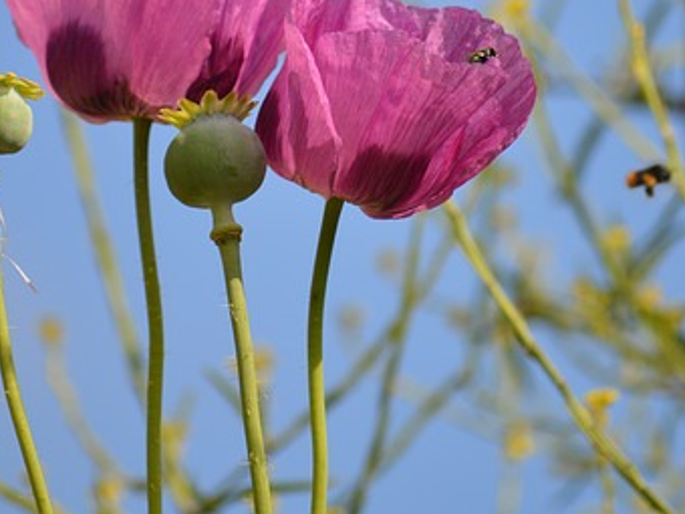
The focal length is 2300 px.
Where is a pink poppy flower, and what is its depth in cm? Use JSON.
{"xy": [148, 7], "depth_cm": 60.3}
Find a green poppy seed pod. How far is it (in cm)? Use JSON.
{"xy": [214, 162], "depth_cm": 55.9}
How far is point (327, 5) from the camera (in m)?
0.612
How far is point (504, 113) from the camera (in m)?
0.614
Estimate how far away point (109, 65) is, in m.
0.609
